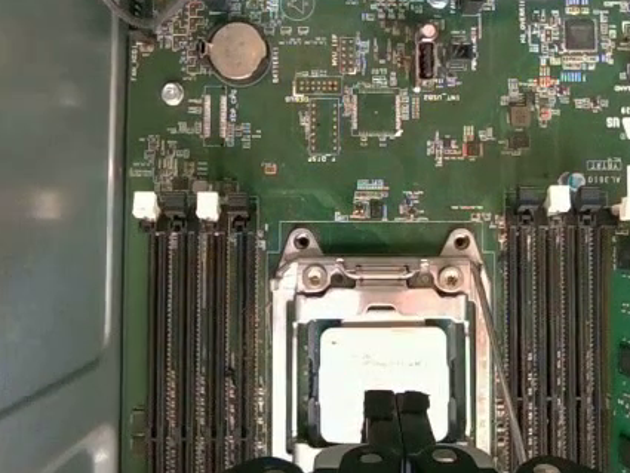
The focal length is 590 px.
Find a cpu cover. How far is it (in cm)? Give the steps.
Position in the image: (383, 294)
Edges: (272, 349), (488, 349)
Size in the image = 488 - 272 = 216 px
Real size ~ 7.5 cm
Depth = focal length * real size / size in the image = 590 * 7.5 / 216 = 20.5 cm
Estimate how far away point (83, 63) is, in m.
0.182
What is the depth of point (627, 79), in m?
0.211
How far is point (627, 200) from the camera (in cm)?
18.8
